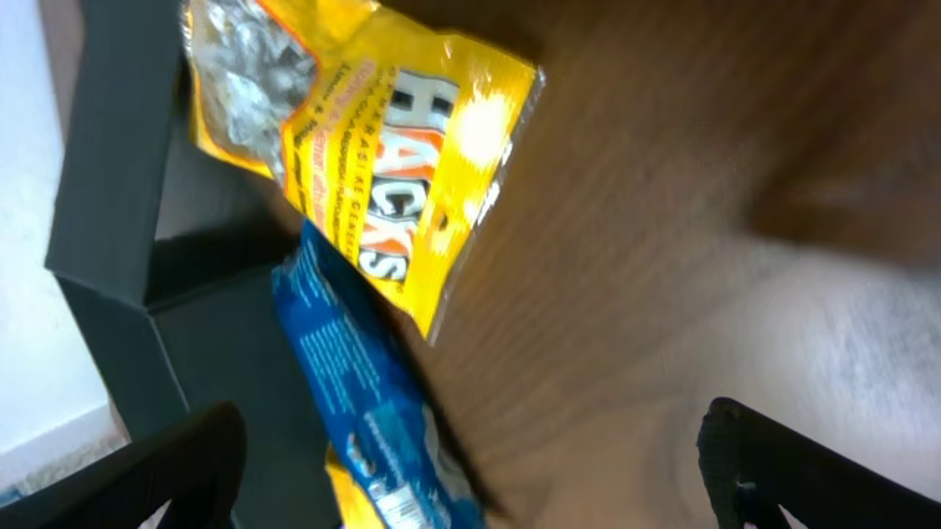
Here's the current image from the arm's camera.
**Question:** Distance, please: fingertips to the blue packet at pixel column 377, row 413. In cm, please.
**Answer:** Approximately 13.1 centimetres.

**Question:** In this picture, the yellow packet at pixel column 368, row 108 is left of the gripper or right?
**Answer:** Left, as far as I can tell.

**Question:** Tell me how much farther the gripper must advance to line up with the yellow packet at pixel column 368, row 108. In cm, please.
**Answer:** Something like 8.3 centimetres.

